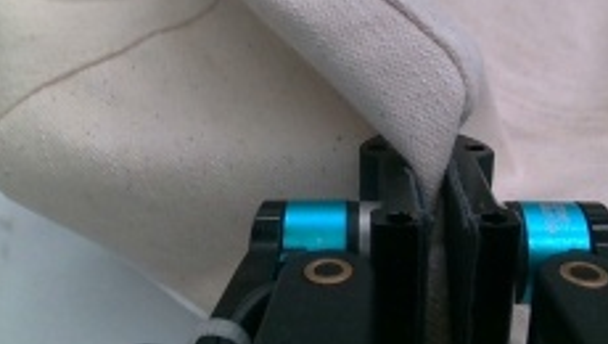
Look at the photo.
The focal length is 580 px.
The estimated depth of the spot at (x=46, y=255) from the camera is 18.7 centimeters.
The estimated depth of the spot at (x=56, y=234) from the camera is 19.2 centimeters.
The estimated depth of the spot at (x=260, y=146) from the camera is 12.6 centimeters.
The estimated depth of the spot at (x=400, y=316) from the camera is 8.4 centimeters.
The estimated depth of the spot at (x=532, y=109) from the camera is 20.5 centimeters.
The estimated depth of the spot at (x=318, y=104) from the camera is 12.6 centimeters.
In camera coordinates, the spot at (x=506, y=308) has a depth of 8.2 centimeters.
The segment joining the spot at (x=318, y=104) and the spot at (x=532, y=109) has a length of 11.4 centimeters.
